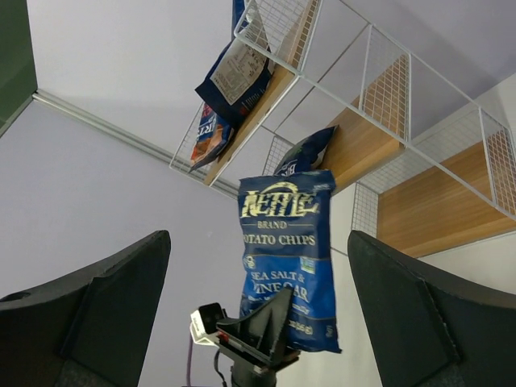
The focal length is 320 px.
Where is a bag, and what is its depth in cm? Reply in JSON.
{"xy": [284, 211], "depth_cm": 36.2}
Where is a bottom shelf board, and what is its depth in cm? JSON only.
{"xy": [429, 215], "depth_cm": 60.2}
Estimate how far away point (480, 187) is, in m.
0.530
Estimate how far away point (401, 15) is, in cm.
56.1
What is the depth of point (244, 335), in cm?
39.0
